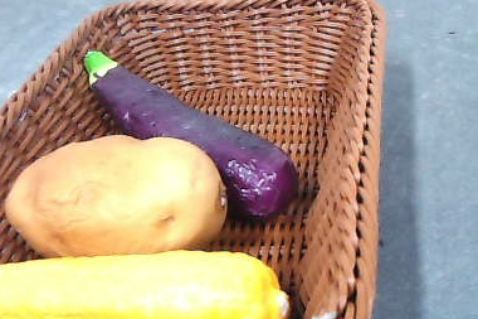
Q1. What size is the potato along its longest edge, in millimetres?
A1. 91 mm.

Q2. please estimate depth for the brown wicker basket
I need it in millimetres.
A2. 386 mm.

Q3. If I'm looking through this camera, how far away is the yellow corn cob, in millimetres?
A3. 205 mm.

